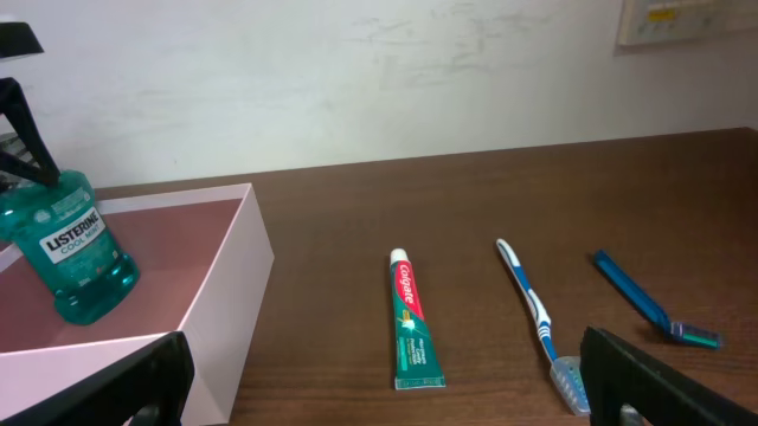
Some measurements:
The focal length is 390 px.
Which direction, left or right, aligns the end effector with the toothbrush located at x=570, y=386?
[1] right
[2] left
-> [1] right
move needed by the fingertips to reach the toothpaste tube, gripper frame
[1] 3 cm left, 14 cm up, 13 cm forward
[2] 3 cm right, 14 cm down, 13 cm forward
[3] 3 cm left, 14 cm down, 13 cm forward
[4] 3 cm right, 14 cm up, 13 cm forward
-> [2] 3 cm right, 14 cm down, 13 cm forward
Determine how far the end effector tips are from the teal mouthwash bottle.
[1] 35 cm
[2] 240 cm
[3] 67 cm
[4] 127 cm
-> [1] 35 cm
How much does the wrist need to advance for the fingertips to be even with the blue razor located at x=685, y=333?
[1] 14 cm
[2] 9 cm
-> [1] 14 cm
Would you need to slide right to line up with the blue razor located at x=685, y=333?
[1] No
[2] Yes
-> [2] Yes
